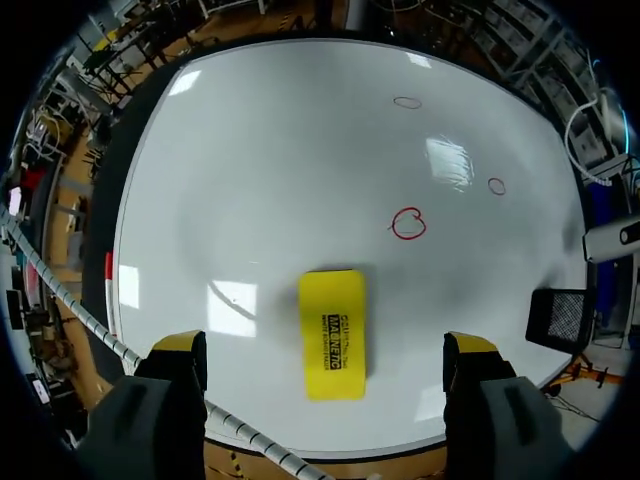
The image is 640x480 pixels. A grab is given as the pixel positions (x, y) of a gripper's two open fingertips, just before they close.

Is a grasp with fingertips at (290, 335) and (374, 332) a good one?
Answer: Yes

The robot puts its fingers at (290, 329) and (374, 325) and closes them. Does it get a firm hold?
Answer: Yes

